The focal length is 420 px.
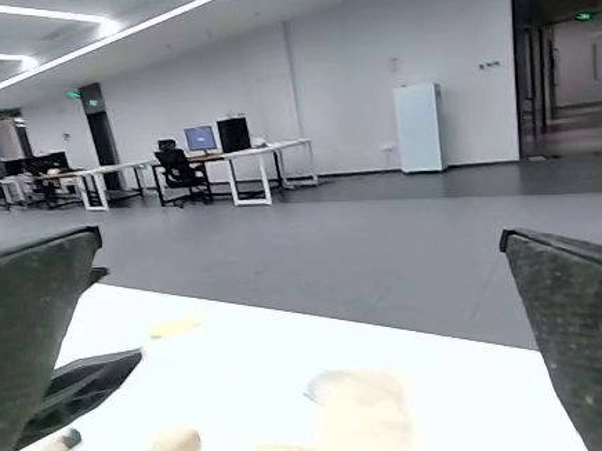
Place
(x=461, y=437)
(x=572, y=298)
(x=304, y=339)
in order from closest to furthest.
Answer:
1. (x=572, y=298)
2. (x=461, y=437)
3. (x=304, y=339)

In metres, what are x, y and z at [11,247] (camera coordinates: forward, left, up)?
(0.079, 0.054, -0.004)

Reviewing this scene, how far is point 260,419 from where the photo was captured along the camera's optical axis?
44.3 centimetres

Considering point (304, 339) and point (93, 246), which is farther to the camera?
point (304, 339)

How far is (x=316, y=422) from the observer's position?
0.421m

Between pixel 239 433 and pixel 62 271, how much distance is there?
0.389 metres

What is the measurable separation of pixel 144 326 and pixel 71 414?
0.464m

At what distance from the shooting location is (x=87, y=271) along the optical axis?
10.6 centimetres

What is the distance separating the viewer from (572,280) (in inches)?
3.22

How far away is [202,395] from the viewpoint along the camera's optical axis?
0.499 metres

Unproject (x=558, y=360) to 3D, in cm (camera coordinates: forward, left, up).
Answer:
(8.7, -5.3, -2.8)

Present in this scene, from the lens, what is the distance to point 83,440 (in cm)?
45.7

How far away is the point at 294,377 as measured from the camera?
1.641 feet

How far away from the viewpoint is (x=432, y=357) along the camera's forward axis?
49.1cm

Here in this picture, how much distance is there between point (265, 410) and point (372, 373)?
0.124 m

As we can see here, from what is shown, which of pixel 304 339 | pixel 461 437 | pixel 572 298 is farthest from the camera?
pixel 304 339

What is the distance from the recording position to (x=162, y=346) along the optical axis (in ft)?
2.081

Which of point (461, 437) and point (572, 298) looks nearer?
point (572, 298)

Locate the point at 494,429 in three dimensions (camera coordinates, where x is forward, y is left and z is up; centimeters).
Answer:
(38.3, -17.4, -18.3)

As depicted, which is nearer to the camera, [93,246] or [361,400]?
[93,246]

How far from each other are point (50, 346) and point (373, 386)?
0.414 metres

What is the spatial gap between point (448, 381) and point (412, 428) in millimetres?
78

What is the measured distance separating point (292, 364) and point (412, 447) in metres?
0.187
